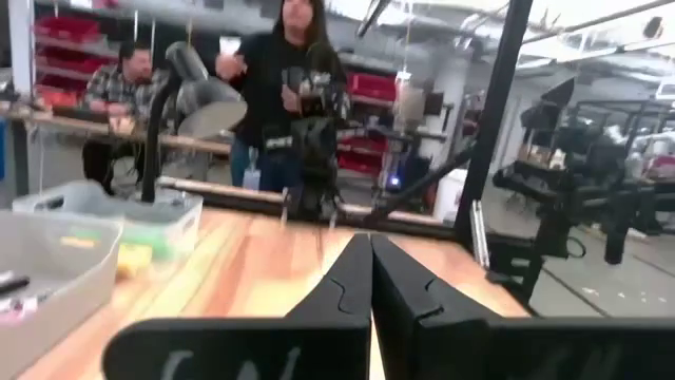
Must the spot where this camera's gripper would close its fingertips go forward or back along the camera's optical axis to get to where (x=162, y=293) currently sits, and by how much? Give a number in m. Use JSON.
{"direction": "forward", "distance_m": 0.313}

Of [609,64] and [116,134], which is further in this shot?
[609,64]

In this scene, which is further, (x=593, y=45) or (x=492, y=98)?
(x=593, y=45)

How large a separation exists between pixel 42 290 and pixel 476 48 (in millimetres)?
5094

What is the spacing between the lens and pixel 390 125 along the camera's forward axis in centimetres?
440.3

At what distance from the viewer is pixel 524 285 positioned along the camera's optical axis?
2.710ft

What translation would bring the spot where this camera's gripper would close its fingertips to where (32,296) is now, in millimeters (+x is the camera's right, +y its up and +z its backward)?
(-338, -90, -251)

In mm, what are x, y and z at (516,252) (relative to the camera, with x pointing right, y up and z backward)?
(422, -142, -814)

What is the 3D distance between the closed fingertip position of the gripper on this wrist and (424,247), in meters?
0.662

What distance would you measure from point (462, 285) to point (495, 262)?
0.874ft

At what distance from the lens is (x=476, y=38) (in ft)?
14.813

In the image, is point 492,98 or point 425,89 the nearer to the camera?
point 492,98

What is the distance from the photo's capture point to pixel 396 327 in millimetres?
73

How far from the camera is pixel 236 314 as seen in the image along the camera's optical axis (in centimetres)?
41.1

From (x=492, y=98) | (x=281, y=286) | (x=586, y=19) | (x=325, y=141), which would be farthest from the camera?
(x=586, y=19)

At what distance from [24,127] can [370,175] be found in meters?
3.423

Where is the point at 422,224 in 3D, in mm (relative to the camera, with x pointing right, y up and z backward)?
(201, -76, -837)

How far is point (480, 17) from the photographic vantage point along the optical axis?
449.3 centimetres

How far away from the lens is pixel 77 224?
40.1 cm

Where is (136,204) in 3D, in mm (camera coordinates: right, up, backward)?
(-337, -18, -562)

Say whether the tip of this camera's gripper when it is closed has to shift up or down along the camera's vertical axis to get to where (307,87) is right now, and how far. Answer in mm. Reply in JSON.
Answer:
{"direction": "up", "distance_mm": 206}

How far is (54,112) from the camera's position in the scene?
6.367 ft

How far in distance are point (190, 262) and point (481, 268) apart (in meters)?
0.541

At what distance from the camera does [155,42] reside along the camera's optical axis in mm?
4309

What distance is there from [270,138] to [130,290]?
1.035 ft

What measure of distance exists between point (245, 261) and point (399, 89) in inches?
162.91

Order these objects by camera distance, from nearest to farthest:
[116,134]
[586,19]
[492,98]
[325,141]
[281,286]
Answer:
1. [281,286]
2. [325,141]
3. [492,98]
4. [116,134]
5. [586,19]
